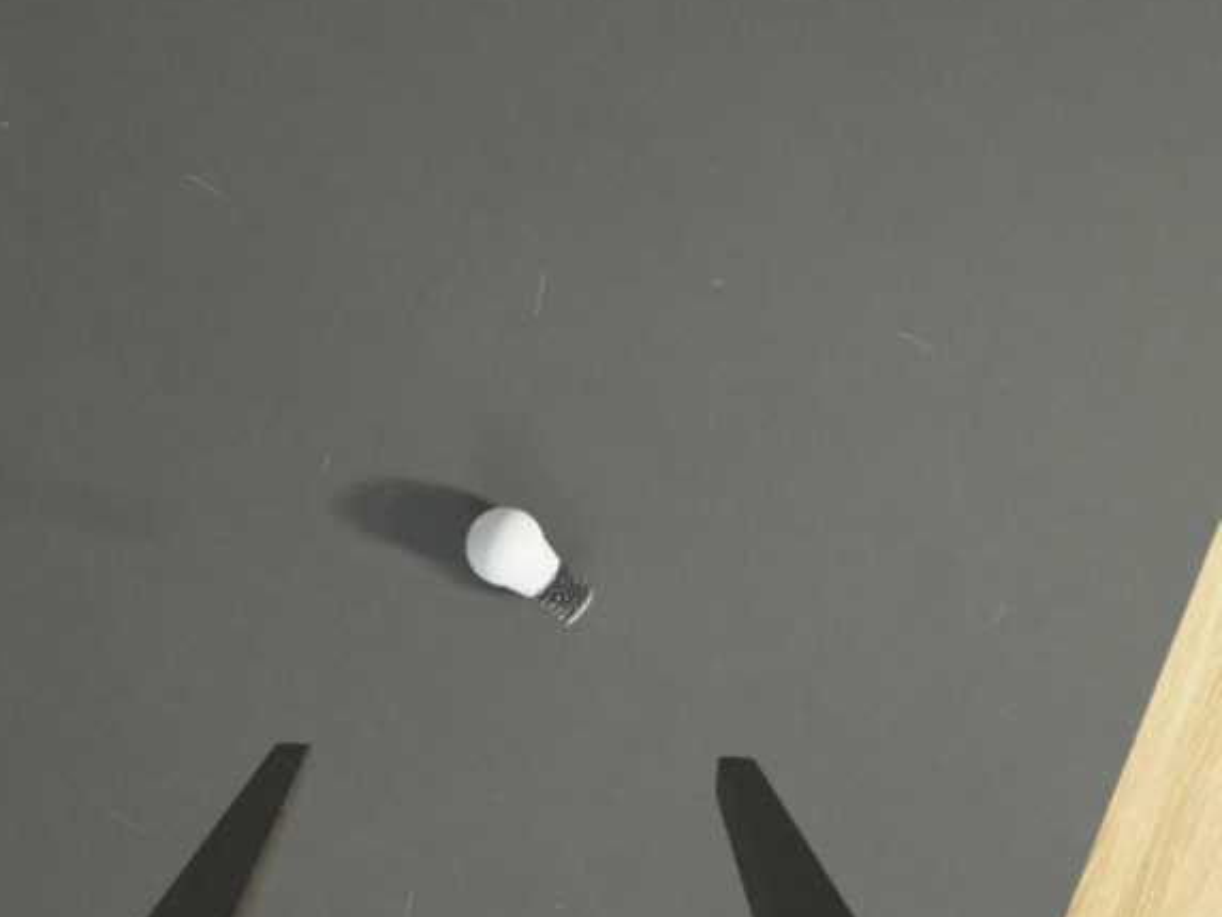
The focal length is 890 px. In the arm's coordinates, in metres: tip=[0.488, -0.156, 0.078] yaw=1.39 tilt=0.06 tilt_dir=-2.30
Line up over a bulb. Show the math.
Bulb: at (524, 563)
Spot straight below the gripper: (538, 585)
Gap right in the picture ≈ -0.003 m
Gap up in the picture ≈ 0.013 m
Picture right, in the arm's axes = (cos(yaw), sin(yaw)) = (cos(1.39), sin(1.39)) = (0.180, 0.984)
Picture up, in the arm's axes = (-sin(yaw), cos(yaw)) = (-0.984, 0.180)
Move = gap right × picture right + gap up × picture up = -0.003 × (0.180, 0.984) + 0.013 × (-0.984, 0.180) = (-0.013, -0.001) m
Goal = tip + move = (0.488, -0.156) + (-0.013, -0.001) = (0.475, -0.157) m
Distance to move = √((-0.013)² + (-0.001)²) = 0.013 m
Lined up before the move (within 0.02 m)? 0.013 < 0.02, so yes
